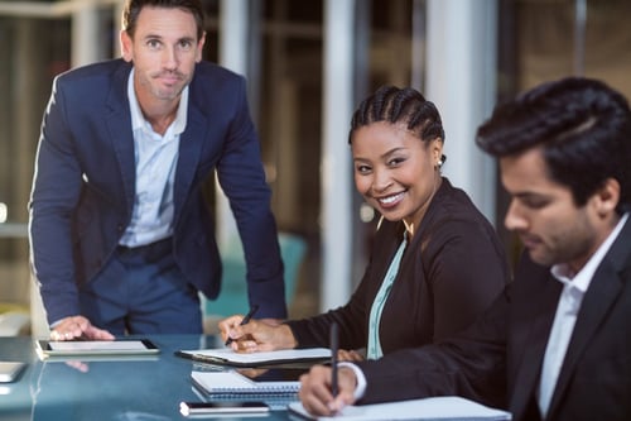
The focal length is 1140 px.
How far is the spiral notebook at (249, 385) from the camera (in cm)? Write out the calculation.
Endpoints: (192, 381), (300, 382)
Physical size: about 20.9 cm
Size in the image = sqrt((300 - 192)^2 + (382 - 381)^2) = 108 px
Depth = focal length * physical size / size in the image = 1140 * 20.9 / 108 = 220.6 cm
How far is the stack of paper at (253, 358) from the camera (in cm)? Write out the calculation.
Endpoints: (176, 355), (331, 354)
Physical size: about 36.0 cm
Size in the image = sqrt((331 - 176)^2 + (355 - 354)^2) = 155 px
Depth = focal length * physical size / size in the image = 1140 * 36.0 / 155 = 264.8 cm
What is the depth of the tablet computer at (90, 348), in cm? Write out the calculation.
Endpoints: (37, 349), (157, 346)
Physical size: about 29.6 cm
Size in the image = sqrt((157 - 37)^2 + (349 - 346)^2) = 120 px
Depth = focal length * physical size / size in the image = 1140 * 29.6 / 120 = 281.2 cm
